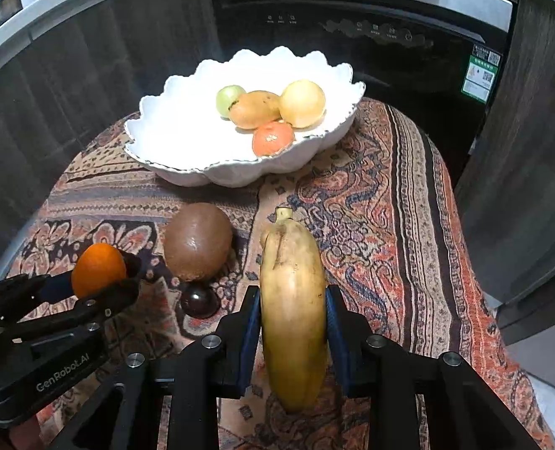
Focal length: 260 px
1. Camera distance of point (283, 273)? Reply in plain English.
About 108 millimeters from the camera.
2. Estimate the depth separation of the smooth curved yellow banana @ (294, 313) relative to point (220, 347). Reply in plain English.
I'd say 26 millimeters.
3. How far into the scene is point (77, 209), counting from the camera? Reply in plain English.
Roughly 282 millimeters.
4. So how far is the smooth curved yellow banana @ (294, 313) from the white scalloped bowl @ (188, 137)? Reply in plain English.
About 296 millimeters apart.
